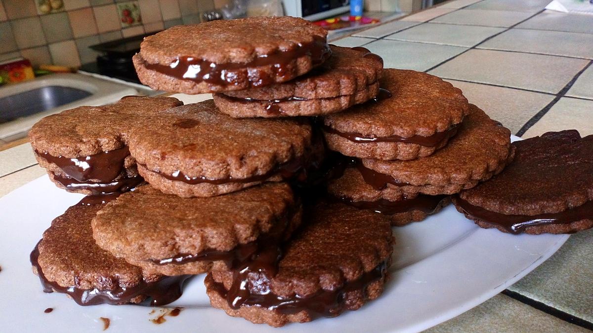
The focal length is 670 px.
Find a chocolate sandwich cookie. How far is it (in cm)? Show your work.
Position in the image: (195, 227)
Opposite edges: (94, 236), (300, 218)
Span in the image = √((300 - 94)² + (236 - 218)²) = 207 px
True span ≈ 6.9 cm
Depth = focal length · true span / span in the image = 670 · 6.9 / 207 = 22.3 cm
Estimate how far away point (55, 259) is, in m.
0.241
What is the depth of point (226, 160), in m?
0.227
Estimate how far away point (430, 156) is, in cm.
25.9
